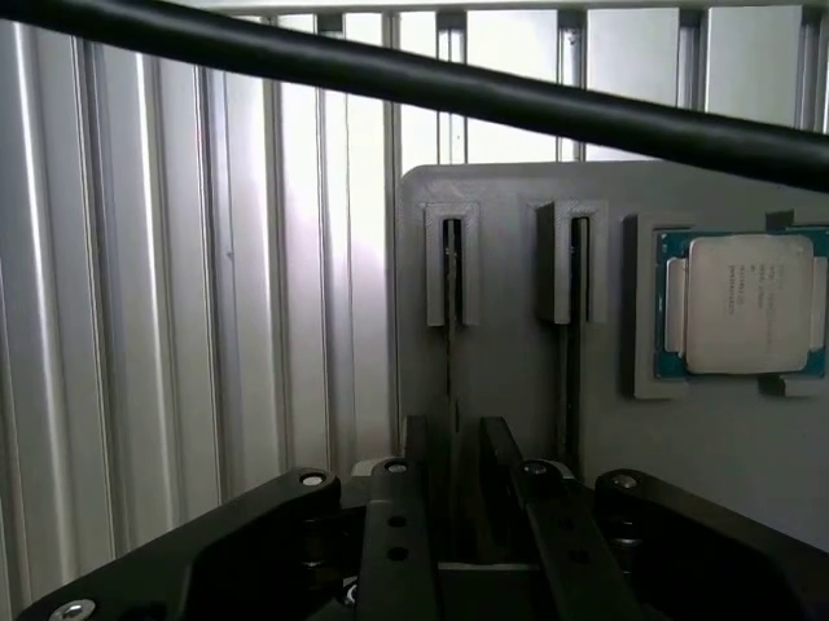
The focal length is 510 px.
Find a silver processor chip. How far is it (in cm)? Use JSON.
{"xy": [749, 281], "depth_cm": 15.2}
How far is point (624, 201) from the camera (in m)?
0.163
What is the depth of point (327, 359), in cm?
17.7
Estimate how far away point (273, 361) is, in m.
0.178
